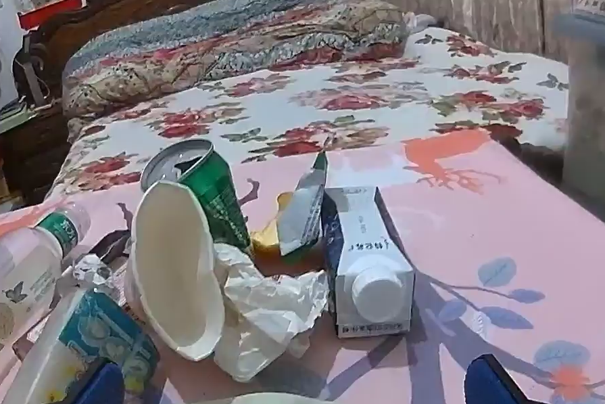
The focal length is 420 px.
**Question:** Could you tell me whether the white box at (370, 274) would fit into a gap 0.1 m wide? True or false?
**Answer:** True.

